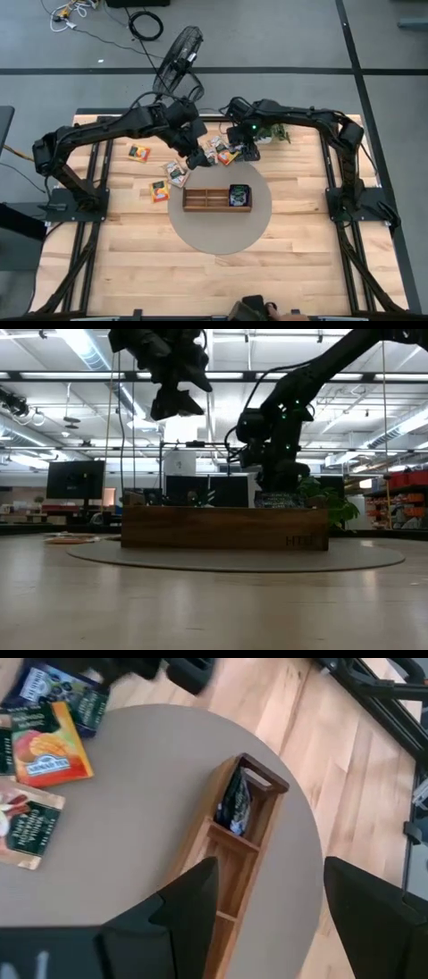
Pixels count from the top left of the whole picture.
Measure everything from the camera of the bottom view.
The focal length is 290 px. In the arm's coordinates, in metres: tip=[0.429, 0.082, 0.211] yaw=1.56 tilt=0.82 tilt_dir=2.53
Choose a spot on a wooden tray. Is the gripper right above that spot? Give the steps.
Wooden tray: at (231, 851)
Spot straight below the gripper: (144, 894)
Offset right in the picture ~ 0.091 m
Offset up in the picture ~ 0.052 m
Picture right, in the arm's axes = (cos(yaw), sin(yaw)) = (cos(1.56), sin(1.56)) = (0.011, 1.000)
Picture up, in the arm's axes = (-sin(yaw), cos(yaw)) = (-1.000, 0.011)
Move = offset right * picture right + offset up * picture up = 0.091 * (0.011, 1.000) + 0.052 * (-1.000, 0.011) = (-0.051, 0.092) m
Target = tip + move = (0.429, 0.082) + (-0.051, 0.092) = (0.378, 0.174) m
Distance to move = sqrt((-0.051)**2 + 0.092**2) = 0.105 m
Lined up (within 0.02 m)? 0.105 >= 0.02, so no
